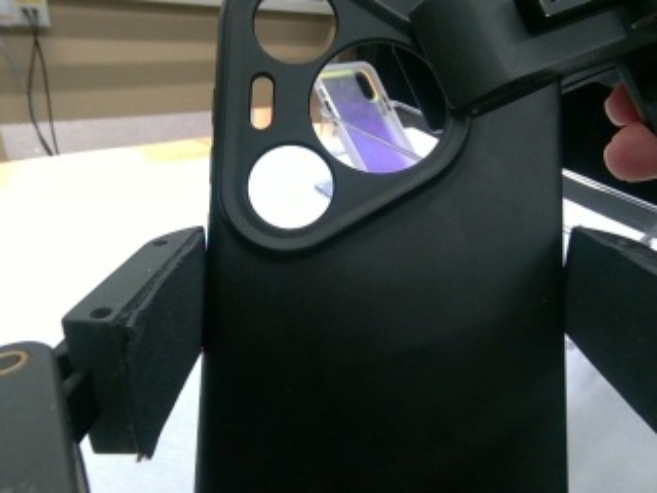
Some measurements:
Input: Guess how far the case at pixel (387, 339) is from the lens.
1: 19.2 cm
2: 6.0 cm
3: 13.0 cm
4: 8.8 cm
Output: 4
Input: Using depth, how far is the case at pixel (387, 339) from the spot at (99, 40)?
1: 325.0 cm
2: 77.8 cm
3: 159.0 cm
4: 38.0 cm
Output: 3
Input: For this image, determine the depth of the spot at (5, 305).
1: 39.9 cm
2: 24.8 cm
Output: 2
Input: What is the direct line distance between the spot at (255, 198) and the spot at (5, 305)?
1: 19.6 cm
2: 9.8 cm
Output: 1
